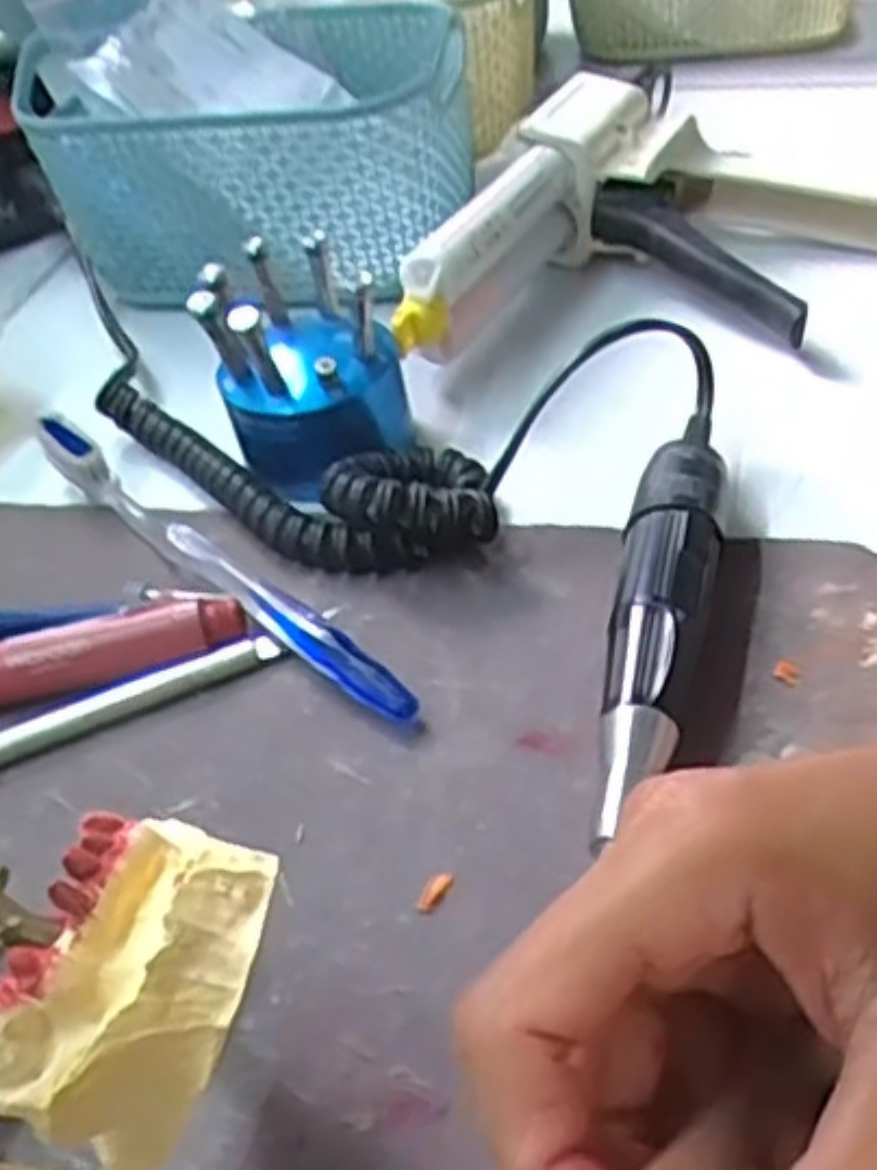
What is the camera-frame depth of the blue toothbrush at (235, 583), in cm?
36.4
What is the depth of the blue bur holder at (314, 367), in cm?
40.1
